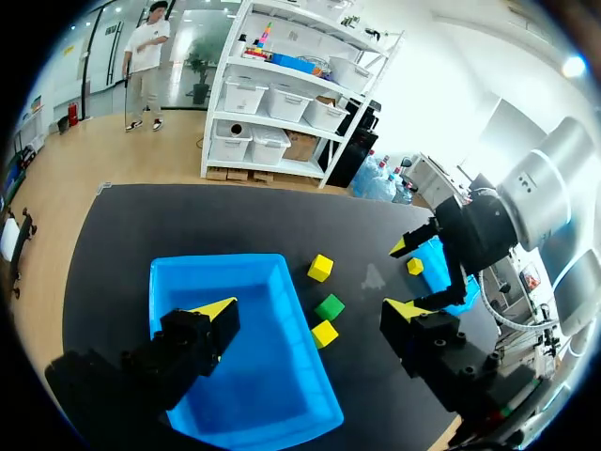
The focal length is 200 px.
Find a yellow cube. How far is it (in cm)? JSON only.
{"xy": [320, 270], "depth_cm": 31.7}
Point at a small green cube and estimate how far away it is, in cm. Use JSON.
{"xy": [331, 307], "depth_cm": 27.9}
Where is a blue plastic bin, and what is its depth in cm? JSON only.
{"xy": [428, 253], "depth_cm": 44.3}
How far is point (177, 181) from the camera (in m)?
1.249
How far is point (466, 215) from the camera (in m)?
0.169
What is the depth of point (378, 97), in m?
1.774
